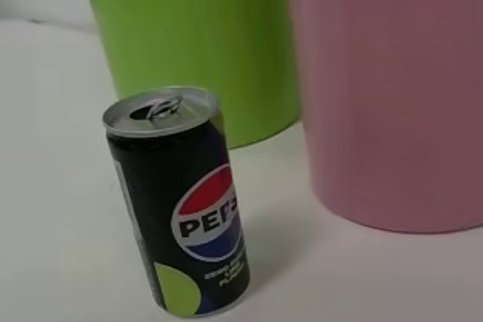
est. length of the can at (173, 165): 11 cm
